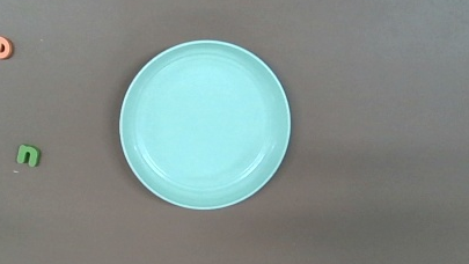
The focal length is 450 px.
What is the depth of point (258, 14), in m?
0.51
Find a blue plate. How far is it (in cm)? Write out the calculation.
Location: (206, 111)
Edge pixels: (121, 125), (290, 125)
Apparent size = 290 - 121 = 169 px
Real size ≈ 19.7 cm
Depth = focal length * real size / apparent size = 450 * 19.7 / 169 = 52.5 cm
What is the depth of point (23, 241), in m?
0.58
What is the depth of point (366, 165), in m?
0.56
